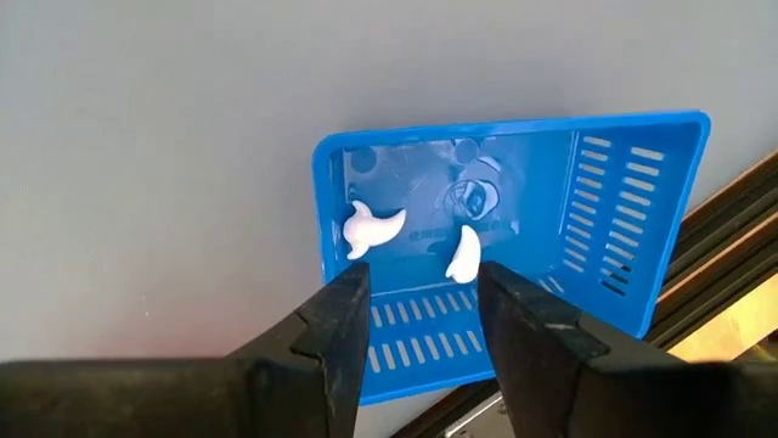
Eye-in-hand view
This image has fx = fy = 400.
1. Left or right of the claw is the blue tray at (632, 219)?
right
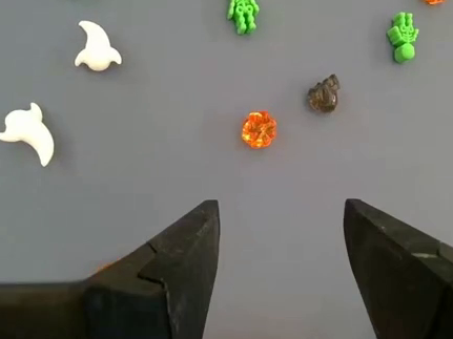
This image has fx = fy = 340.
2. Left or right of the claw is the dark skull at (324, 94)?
right
